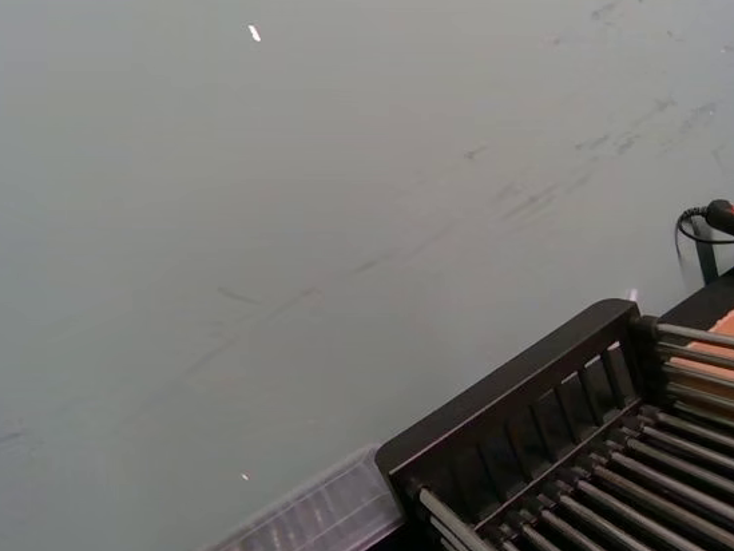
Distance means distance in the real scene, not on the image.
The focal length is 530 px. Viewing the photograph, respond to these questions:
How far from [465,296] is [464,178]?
11.0 cm

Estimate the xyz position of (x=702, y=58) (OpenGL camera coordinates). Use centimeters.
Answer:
(34.8, 22.6, -52.5)

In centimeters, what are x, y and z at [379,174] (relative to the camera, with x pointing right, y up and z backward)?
(1.0, 8.1, -42.5)

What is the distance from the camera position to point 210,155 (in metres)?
0.382

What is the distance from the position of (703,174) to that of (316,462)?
0.517 meters

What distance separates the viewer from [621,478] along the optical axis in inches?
14.05

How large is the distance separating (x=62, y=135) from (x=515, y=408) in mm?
360

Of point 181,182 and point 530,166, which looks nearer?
point 181,182

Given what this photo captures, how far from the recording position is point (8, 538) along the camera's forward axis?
436 mm

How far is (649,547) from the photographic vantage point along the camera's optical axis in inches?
11.77

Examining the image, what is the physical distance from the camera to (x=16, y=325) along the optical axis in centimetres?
39.2

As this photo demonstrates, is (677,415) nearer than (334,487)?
Yes

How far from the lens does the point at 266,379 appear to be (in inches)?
17.89

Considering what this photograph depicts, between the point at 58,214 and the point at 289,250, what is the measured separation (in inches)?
6.34

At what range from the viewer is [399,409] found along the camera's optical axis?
505mm

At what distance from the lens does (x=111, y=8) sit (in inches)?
13.06

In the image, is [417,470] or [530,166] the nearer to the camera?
[417,470]

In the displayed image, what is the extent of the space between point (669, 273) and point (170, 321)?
527mm

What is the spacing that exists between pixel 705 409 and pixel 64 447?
0.482 metres

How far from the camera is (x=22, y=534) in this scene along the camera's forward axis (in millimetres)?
438

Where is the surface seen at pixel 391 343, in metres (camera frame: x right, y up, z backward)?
(0.022, -0.061, -0.478)
